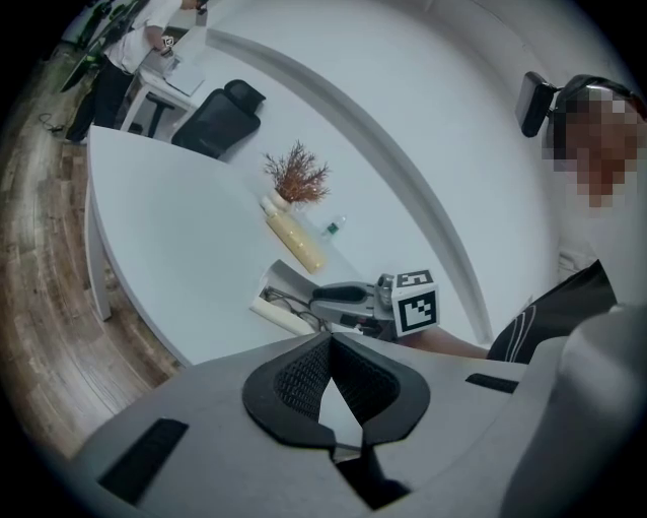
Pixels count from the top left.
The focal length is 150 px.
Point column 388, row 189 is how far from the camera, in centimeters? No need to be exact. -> 93 centimeters from the camera.
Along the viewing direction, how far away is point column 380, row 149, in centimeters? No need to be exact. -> Looks like 86 centimeters.
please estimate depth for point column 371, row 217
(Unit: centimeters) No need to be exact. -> 100 centimeters or so.
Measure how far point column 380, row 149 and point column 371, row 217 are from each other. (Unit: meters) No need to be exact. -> 0.47 meters
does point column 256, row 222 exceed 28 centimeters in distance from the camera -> yep
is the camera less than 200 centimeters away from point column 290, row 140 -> yep
